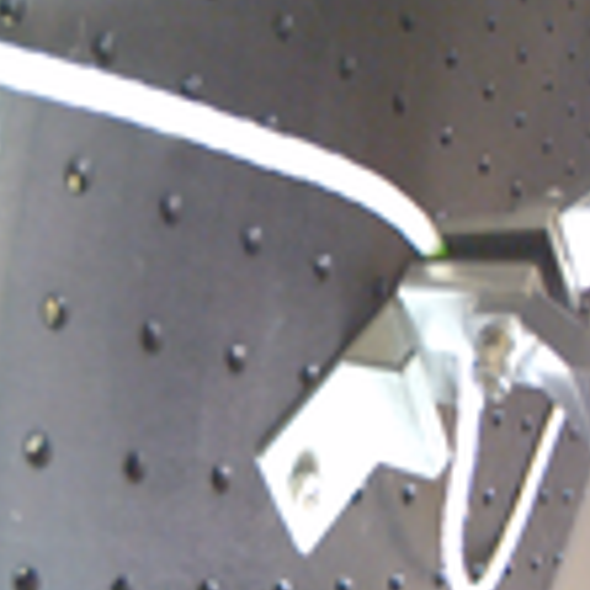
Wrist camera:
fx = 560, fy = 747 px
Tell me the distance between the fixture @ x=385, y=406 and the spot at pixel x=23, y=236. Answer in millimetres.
About 103 millimetres.
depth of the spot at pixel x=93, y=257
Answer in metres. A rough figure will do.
About 0.13 metres.
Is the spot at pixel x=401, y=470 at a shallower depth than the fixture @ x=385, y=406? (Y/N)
N.
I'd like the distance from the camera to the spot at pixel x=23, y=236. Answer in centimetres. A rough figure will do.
About 12 centimetres.
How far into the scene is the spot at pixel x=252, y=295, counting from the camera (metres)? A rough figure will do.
About 0.15 metres.
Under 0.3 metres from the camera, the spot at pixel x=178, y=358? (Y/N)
Y.
